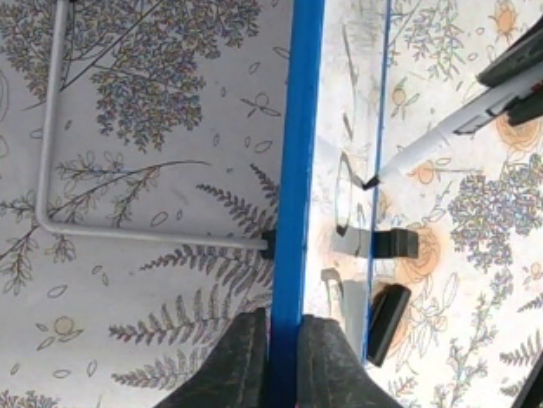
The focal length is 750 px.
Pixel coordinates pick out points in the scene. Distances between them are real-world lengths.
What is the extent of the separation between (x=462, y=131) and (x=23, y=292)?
0.177 m

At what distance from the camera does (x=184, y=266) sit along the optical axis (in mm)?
325

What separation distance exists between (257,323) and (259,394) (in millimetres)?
30

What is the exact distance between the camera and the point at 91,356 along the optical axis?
1.001 ft

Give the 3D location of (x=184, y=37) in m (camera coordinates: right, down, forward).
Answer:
(-0.037, -0.071, 0.324)

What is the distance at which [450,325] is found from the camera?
402mm

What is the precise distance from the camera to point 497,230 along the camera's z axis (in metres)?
0.419

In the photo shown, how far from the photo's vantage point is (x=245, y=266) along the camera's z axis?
0.339m

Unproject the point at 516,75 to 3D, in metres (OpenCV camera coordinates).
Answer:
(0.083, -0.043, 0.251)

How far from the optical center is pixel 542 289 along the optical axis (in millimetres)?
438

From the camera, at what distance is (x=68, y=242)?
11.84 inches

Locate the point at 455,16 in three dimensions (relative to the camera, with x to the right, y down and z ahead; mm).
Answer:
(99, -100, 401)

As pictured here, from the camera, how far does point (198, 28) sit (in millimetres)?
328

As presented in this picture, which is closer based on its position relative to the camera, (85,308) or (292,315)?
(292,315)

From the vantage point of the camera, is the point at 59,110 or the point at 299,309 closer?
the point at 299,309

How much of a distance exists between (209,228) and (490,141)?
0.584 feet

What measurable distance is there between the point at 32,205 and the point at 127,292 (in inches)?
2.06

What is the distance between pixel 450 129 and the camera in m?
0.264

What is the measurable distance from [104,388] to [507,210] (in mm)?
245

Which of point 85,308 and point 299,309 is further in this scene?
point 85,308

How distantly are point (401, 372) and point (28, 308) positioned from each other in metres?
0.194
